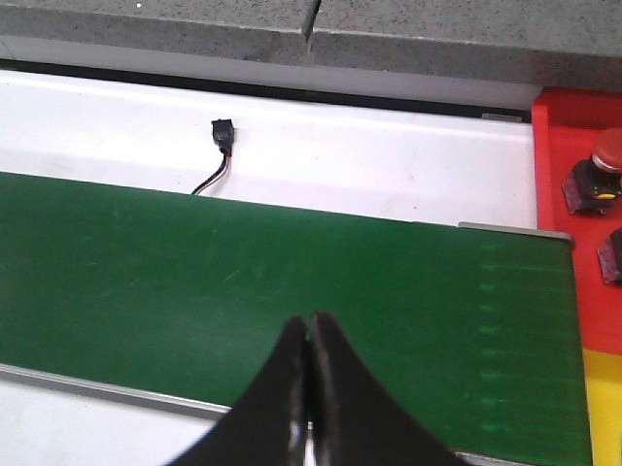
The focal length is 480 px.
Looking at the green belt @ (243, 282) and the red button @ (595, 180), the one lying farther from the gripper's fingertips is the red button.
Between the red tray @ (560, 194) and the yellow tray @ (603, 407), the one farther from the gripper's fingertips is the red tray.
